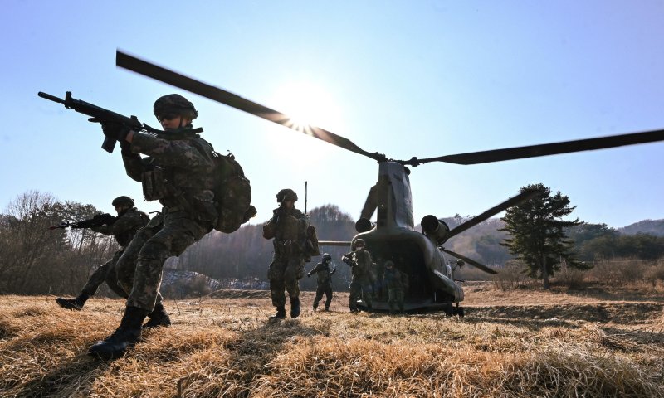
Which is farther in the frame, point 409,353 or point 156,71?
point 156,71

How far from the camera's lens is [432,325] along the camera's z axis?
4395 mm

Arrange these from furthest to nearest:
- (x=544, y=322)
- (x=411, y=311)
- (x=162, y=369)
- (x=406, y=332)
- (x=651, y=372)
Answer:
1. (x=411, y=311)
2. (x=544, y=322)
3. (x=406, y=332)
4. (x=162, y=369)
5. (x=651, y=372)

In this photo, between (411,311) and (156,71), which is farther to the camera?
(411,311)

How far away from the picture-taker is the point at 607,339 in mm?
3143

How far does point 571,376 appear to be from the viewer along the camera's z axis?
1.77 metres

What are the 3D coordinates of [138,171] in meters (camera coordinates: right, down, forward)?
(-1.74, -0.25, 3.45)

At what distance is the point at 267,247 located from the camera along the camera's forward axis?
68.2 meters

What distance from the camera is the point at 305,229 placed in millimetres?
6609

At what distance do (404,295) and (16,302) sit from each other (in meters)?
8.07

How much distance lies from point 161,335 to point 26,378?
0.84 meters

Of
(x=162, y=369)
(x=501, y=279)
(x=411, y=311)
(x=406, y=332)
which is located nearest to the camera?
(x=162, y=369)

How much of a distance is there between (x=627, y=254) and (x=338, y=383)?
186 feet

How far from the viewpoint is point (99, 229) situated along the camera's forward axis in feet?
20.9

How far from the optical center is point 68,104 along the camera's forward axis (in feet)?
10.6

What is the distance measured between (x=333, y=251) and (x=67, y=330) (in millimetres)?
61073

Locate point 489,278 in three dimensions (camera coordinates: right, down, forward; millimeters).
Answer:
(22093, 11134, 53812)

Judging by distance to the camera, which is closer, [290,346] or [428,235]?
[290,346]

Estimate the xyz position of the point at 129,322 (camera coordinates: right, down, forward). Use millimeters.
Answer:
(-1495, 914, 2822)

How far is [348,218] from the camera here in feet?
243

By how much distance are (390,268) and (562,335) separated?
16.0 feet

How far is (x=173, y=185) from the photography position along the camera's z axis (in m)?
3.34

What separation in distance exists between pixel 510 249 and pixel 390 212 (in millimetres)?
25878
